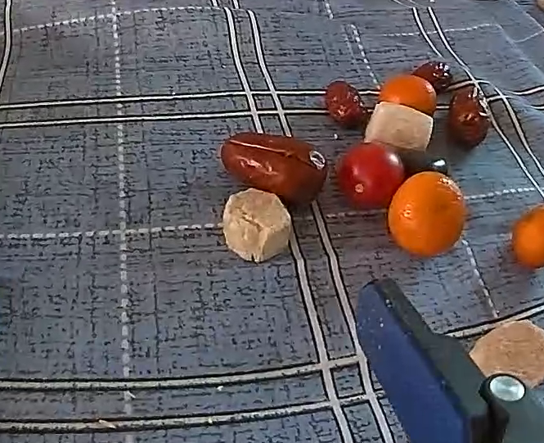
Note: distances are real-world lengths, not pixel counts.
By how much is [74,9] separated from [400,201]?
0.223m

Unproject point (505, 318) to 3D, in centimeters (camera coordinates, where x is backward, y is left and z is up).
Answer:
(-21.0, -10.7, -4.7)

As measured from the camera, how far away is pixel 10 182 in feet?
0.681

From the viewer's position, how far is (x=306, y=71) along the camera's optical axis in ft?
0.971

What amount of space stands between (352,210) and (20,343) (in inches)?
6.07

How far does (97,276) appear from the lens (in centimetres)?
18.9

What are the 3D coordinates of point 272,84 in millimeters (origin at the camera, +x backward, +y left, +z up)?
(-283, -1, 78)

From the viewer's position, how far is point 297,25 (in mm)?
305

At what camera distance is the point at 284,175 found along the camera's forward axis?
21.0cm

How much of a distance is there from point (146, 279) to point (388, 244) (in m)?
0.108

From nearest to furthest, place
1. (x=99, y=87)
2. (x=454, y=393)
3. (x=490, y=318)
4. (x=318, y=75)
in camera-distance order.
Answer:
(x=454, y=393) < (x=490, y=318) < (x=99, y=87) < (x=318, y=75)

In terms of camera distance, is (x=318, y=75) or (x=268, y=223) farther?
(x=318, y=75)

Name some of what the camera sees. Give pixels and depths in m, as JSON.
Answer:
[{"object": "big brown date-like fruit", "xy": [274, 166], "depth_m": 0.211}, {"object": "red tomato", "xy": [370, 174], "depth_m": 0.221}]

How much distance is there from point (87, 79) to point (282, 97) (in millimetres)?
112

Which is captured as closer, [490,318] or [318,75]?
[490,318]

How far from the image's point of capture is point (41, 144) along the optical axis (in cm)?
22.6

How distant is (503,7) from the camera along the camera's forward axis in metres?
0.412

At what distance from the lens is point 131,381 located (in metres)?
0.166
